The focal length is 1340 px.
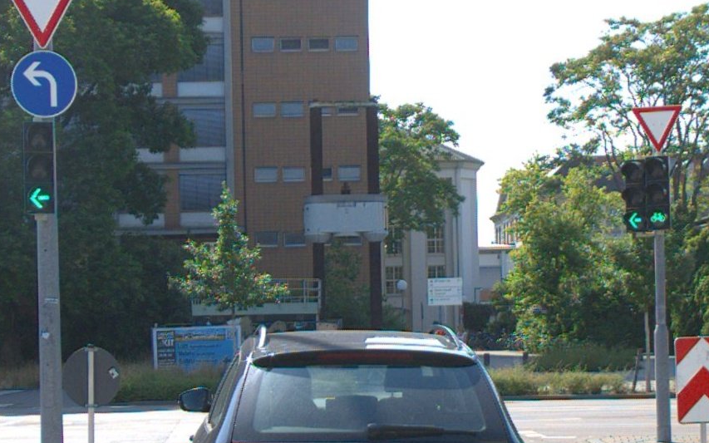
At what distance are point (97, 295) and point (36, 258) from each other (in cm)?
271

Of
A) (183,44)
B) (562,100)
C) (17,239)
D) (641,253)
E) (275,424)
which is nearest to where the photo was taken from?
(275,424)

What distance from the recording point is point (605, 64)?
229ft

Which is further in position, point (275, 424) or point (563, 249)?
point (563, 249)

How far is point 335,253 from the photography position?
219ft

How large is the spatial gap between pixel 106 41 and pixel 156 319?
1203 cm

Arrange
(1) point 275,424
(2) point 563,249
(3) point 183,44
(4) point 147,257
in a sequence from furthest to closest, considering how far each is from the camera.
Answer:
(2) point 563,249 > (4) point 147,257 > (3) point 183,44 > (1) point 275,424

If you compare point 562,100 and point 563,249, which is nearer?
point 562,100

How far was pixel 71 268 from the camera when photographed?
170 feet

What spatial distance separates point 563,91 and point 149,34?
2377 centimetres

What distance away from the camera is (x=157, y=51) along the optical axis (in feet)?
177

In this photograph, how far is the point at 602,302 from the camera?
69661 millimetres

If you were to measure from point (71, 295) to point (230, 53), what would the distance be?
100 ft

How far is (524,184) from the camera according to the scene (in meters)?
78.1

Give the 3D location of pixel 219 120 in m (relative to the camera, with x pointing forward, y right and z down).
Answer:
(78.85, -7.92, -5.58)

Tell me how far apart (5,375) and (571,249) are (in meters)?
34.0

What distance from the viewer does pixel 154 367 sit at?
4822cm

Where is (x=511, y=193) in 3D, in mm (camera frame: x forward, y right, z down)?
(77300, 8980, -1518)

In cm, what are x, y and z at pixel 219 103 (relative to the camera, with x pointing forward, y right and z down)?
(7868, -790, -651)

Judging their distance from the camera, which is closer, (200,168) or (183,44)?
(183,44)

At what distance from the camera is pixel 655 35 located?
68983 mm

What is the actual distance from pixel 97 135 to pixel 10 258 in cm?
766

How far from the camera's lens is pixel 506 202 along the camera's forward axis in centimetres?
7779
